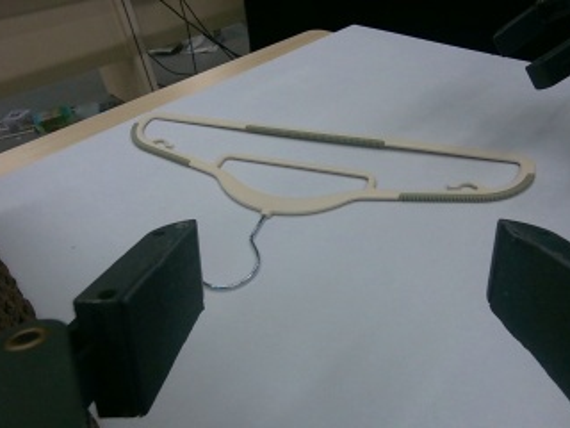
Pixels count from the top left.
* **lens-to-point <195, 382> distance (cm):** 22.2
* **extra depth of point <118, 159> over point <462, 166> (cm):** 6.4
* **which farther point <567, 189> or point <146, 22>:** point <146, 22>
